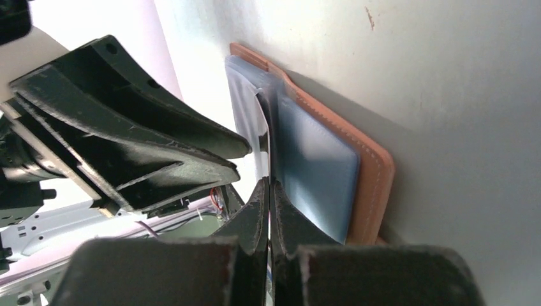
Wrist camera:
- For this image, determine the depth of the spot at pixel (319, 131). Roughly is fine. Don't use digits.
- one hundred twelve millimetres
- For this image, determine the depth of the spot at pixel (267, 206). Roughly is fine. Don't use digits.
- one hundred four millimetres
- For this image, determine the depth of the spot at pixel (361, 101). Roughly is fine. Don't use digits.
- ninety-seven millimetres
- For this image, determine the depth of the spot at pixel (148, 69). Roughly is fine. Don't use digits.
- seven hundred thirty-nine millimetres
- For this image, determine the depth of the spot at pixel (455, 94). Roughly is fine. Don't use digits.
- sixty-five millimetres
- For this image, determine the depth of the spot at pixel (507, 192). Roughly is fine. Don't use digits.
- sixty-one millimetres
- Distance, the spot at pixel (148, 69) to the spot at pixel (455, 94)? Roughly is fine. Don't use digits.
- eight hundred two millimetres
